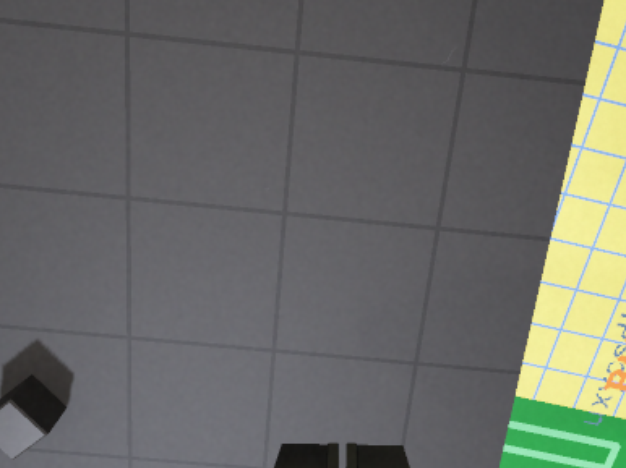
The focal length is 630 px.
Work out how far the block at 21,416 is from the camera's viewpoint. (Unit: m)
0.242 m
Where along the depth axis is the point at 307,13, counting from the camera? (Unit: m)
0.213 m
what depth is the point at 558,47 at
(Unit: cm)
21.3 cm
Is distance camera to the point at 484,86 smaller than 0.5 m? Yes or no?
yes
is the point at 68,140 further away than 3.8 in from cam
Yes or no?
yes
